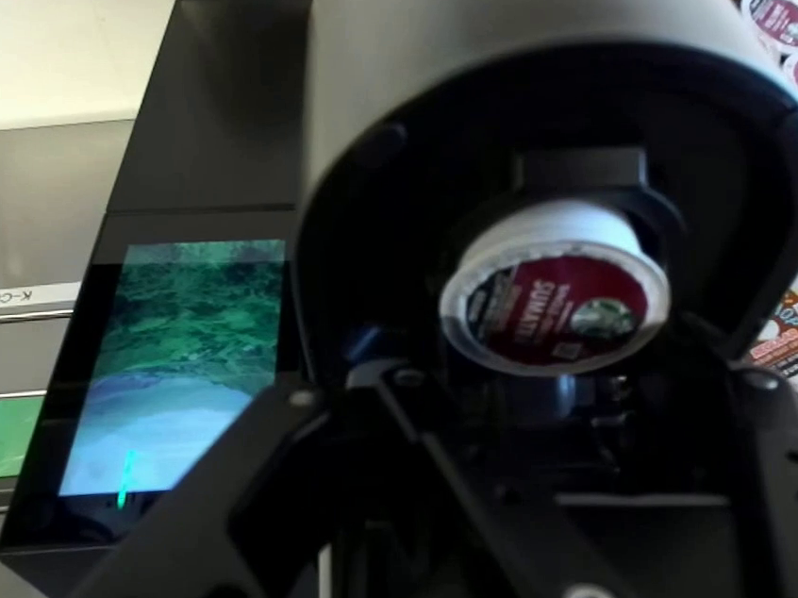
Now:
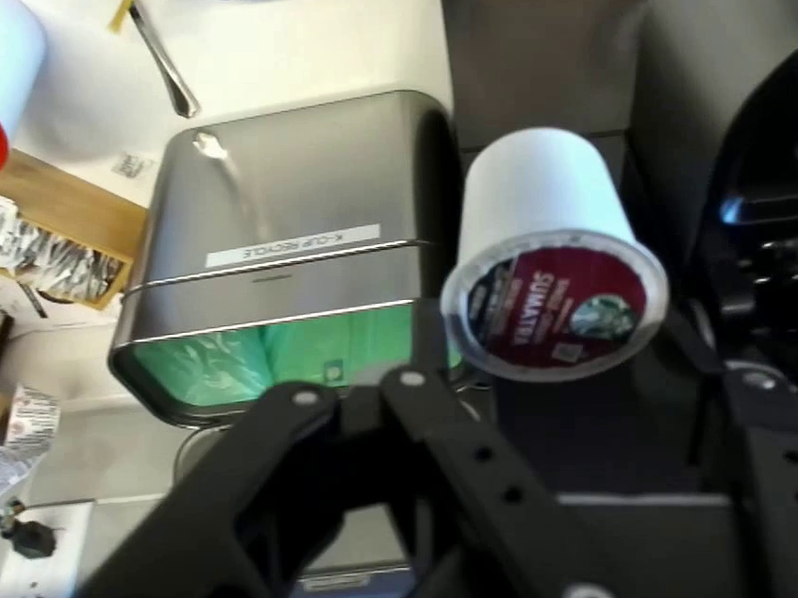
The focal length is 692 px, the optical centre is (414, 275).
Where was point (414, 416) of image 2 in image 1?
on the gripper
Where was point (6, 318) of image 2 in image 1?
out of view
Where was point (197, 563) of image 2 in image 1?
on the gripper
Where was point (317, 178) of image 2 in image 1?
[29, 216]
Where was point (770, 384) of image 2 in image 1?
on the gripper
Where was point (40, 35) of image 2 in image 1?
out of view
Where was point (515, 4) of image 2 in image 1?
[256, 30]
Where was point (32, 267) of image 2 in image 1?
out of view
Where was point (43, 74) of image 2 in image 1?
out of view
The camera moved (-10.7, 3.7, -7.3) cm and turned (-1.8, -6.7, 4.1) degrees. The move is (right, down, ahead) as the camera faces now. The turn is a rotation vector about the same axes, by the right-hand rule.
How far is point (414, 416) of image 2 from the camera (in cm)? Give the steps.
Match in image 1: it moves with the camera, so can't triangulate
Depth by eye ~ 11.2 cm
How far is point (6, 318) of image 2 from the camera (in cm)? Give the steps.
Match in image 1: out of view, so can't triangulate
Depth by eye ~ 73.2 cm
